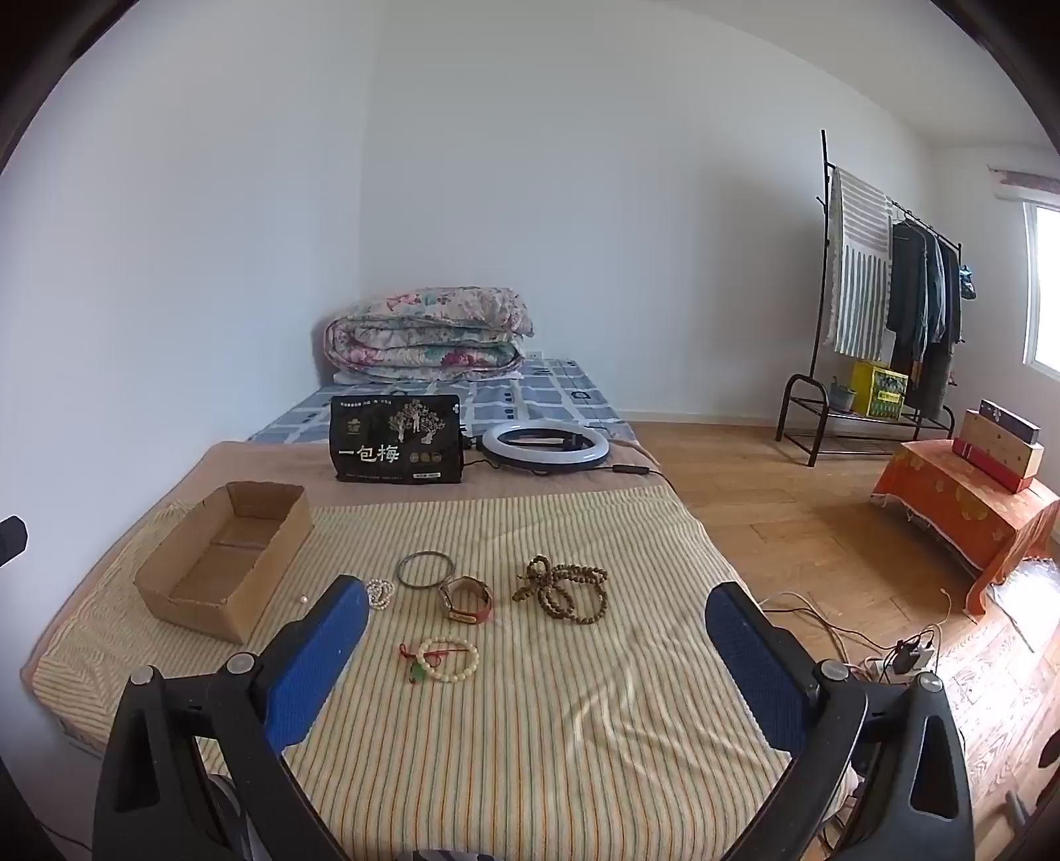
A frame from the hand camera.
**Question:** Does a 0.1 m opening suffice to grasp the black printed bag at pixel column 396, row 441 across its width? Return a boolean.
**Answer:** False

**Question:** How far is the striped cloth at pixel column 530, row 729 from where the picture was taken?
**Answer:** 28.9 cm.

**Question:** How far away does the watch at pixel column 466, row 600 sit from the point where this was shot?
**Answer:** Roughly 43.6 cm.

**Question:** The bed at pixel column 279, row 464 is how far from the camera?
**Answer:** The camera is 71.8 cm from the bed at pixel column 279, row 464.

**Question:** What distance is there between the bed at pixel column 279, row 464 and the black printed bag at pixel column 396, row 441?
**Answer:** 29.3 cm or so.

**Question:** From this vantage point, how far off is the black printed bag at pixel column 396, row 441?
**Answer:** Somewhere near 66.7 cm.

